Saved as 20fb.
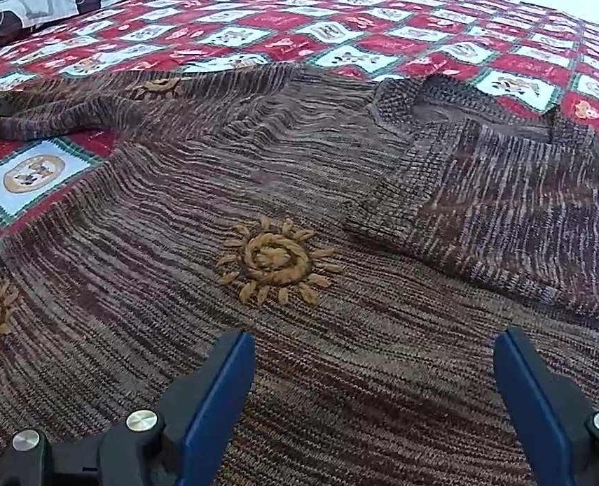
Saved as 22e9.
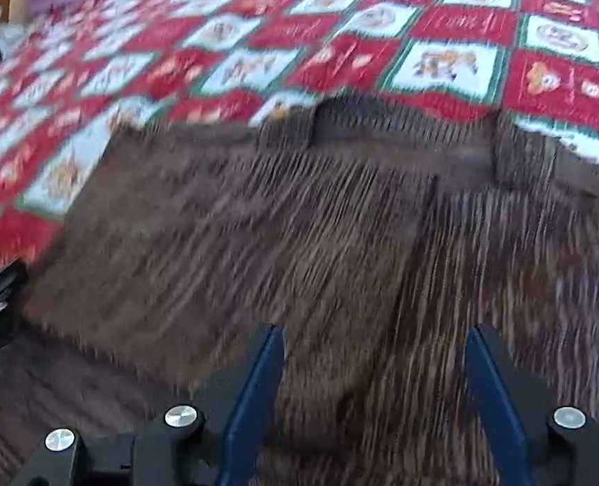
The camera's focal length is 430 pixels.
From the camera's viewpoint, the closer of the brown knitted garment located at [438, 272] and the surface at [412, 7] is the brown knitted garment located at [438, 272].
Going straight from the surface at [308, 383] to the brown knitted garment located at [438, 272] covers 71 mm.
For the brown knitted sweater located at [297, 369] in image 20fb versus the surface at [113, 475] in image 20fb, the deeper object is the brown knitted sweater located at [297, 369] in image 20fb.
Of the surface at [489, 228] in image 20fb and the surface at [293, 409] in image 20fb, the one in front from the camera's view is the surface at [293, 409] in image 20fb.
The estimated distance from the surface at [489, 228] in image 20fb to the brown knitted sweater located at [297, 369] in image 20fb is 116 mm.
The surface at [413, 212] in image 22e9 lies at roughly 190 mm from the camera.
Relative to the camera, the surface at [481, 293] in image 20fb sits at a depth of 170 mm.
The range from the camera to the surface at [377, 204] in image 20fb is 215 mm.
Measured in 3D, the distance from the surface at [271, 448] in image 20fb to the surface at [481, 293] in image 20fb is 107 mm.
